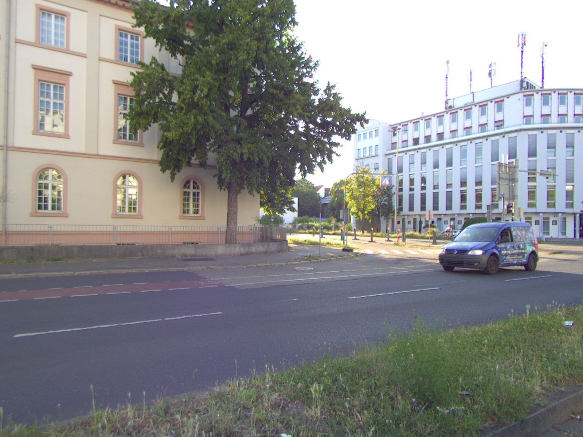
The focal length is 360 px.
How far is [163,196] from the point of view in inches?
778

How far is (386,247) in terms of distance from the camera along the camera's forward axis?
28.4 metres

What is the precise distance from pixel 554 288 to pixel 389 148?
66.9 meters

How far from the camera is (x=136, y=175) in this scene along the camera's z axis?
18989 millimetres

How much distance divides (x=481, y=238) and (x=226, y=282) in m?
9.46

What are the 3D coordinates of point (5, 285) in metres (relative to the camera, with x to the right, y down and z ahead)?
(-7.09, 1.59, 8.50)

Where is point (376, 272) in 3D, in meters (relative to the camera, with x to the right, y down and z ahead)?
(2.81, 1.74, 12.13)

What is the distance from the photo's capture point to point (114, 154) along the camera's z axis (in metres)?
18.4

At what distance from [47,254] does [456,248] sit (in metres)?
15.4

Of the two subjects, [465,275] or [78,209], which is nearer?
[465,275]

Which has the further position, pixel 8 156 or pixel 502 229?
pixel 8 156

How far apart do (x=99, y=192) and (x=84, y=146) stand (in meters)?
2.34

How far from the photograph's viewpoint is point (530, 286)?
9.30m

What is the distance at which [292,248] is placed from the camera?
2228cm

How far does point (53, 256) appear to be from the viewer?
44.2 ft

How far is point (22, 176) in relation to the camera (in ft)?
53.4

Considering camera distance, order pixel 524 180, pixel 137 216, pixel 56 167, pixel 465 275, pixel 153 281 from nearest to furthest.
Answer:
pixel 153 281, pixel 465 275, pixel 56 167, pixel 137 216, pixel 524 180

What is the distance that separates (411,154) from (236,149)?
59.6 m

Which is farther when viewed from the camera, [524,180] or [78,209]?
[524,180]

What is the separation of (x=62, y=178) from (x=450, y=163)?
6030cm

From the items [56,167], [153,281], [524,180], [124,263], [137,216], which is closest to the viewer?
[153,281]

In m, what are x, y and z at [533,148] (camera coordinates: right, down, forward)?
(35.44, -9.95, 54.79)

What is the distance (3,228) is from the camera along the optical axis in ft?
51.9
